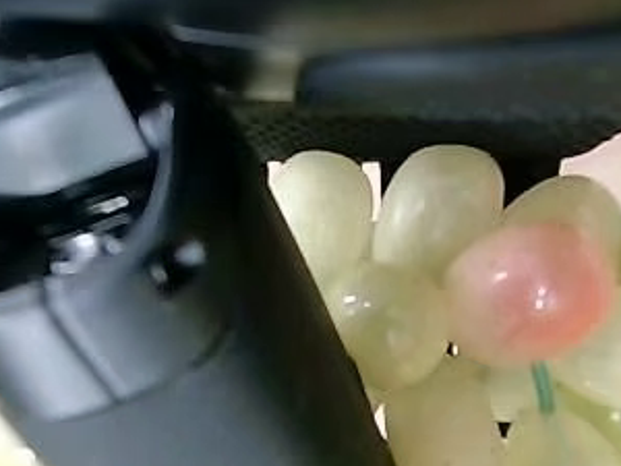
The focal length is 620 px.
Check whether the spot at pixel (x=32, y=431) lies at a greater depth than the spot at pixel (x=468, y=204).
No

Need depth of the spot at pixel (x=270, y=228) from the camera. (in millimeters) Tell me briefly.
Close to 65 millimetres.

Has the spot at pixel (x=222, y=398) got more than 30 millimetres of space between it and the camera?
Yes

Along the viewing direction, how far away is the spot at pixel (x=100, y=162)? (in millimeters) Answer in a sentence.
The depth is 57 millimetres.

